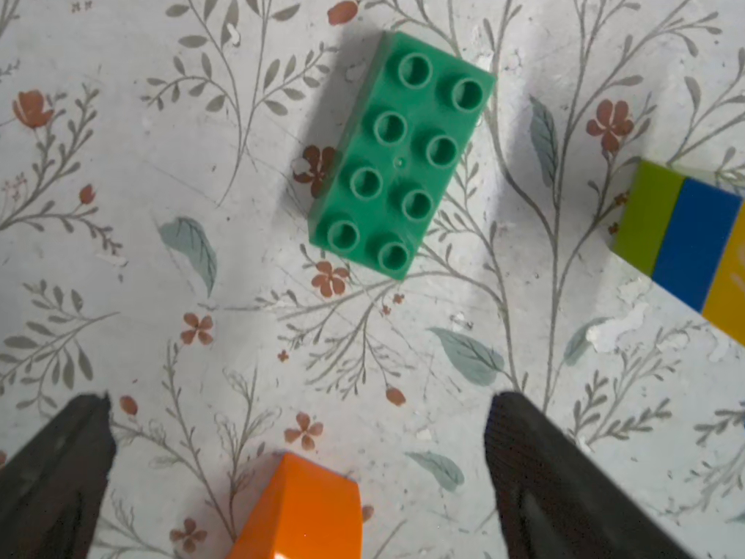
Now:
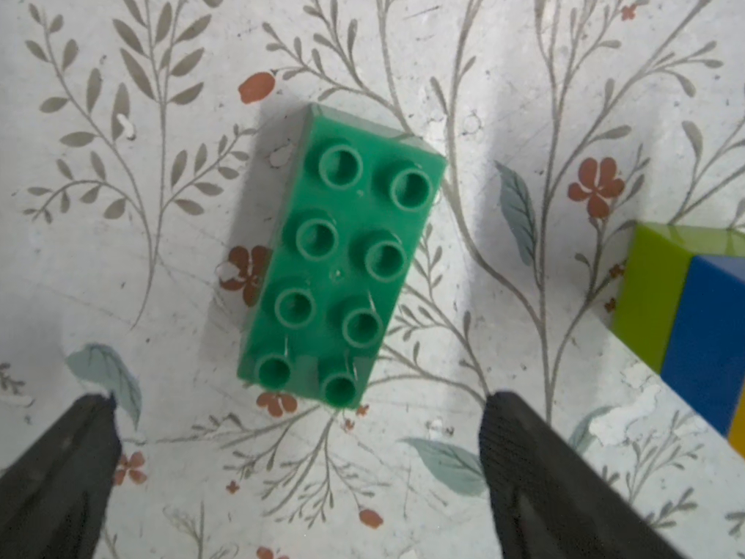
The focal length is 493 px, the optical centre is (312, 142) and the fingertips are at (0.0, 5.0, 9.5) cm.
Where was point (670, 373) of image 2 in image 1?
[660, 272]
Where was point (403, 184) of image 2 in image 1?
[462, 90]
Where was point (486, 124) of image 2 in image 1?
[525, 62]
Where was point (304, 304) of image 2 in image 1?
[373, 181]
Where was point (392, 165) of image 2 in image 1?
[453, 76]
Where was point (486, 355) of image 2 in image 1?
[506, 261]
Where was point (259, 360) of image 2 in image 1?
[332, 226]
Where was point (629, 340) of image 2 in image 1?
[627, 255]
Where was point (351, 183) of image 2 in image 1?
[421, 84]
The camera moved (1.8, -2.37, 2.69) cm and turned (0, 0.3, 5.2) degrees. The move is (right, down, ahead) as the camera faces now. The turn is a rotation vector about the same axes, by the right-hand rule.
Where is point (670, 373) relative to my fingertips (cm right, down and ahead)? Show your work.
In image 1: (660, 272)
Lens distortion: small
Without the rotation = (660, 272) rotated by (0, -0.3, -5.2) degrees = (666, 240)
Parallax in y = 240 - 373 = -133 px
Pixels from centre = 240 - 142 = 98 px
Depth = (focal length * move down - pixels from centre * move ahead) / parallax = (493 * (-2.37) - 98 * 2.69) / (-133) = (-1168.41 - 263.62) / (-133) = -1432.03 / (-133) = 10.8 cm
Right of the camera: about 7.9 cm
Down from the camera: about 4.8 cm
Offset = (right, down, depth) - fingertips = (7.9, 4.8, 10.8) - (0.0, 5.0, 9.5) = (7.9, -0.2, 1.3) cm
Would closing now pinch that exact spot? no
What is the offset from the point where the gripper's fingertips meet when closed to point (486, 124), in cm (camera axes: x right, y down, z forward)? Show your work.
In image 1: (525, 62)
Lens distortion: small
Without the rotation = (525, 62) rotated by (0, -0.3, -5.2) degrees = (514, 43)
Parallax in y = 43 - 124 = -81 px
Pixels from centre = 43 - 142 = -99 px
Depth = (focal length * move down - pixels from centre * move ahead) / parallax = (493 * (-2.37) - (-99) * 2.69) / (-81) = (-1168.41 - (-266.31)) / (-81) = -902.1 / (-81) = 11.1 cm
Right of the camera = (x - centre x) * depth / focal length = (486 - 312) * 11.1 / 493 = 3.9 cm
Down from the camera = (y - centre y) * depth / focal length = (124 - 142) * 11.1 / 493 = -0.4 cm
Offset = (right, down, depth) - fingertips = (3.9, -0.4, 11.1) - (0.0, 5.0, 9.5) = (3.9, -5.4, 1.6) cm
Would closing now pinch that exact spot? no
